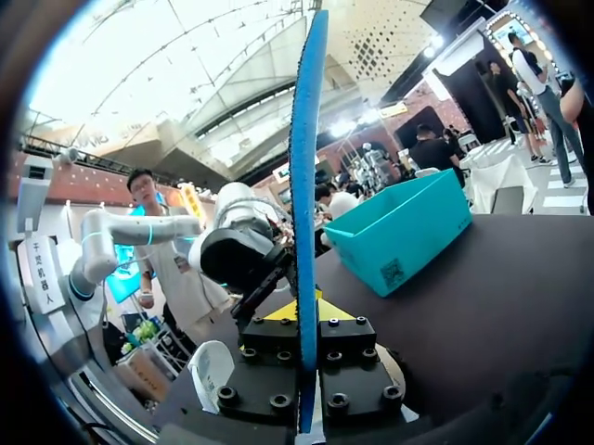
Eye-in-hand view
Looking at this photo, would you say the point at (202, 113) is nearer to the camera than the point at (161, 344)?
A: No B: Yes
A
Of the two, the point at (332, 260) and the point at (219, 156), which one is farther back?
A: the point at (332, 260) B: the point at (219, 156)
B
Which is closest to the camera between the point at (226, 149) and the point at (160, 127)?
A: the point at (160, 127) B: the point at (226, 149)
A
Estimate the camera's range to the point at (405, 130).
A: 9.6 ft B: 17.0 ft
B
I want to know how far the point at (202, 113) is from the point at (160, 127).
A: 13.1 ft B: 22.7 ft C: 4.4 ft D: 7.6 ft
C
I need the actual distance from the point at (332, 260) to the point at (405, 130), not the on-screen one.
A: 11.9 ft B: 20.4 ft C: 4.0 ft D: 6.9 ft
B
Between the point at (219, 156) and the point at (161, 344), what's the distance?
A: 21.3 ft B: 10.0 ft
A
